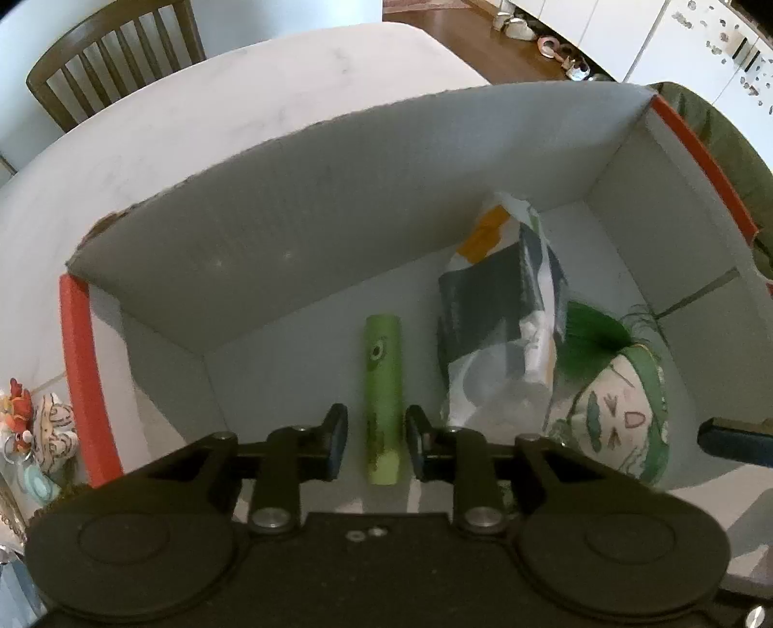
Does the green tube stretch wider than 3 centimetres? No
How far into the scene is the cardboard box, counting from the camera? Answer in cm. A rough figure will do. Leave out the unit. 12
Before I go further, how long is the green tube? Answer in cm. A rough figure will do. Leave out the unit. 8
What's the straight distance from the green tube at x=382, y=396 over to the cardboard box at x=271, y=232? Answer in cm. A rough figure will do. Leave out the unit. 8
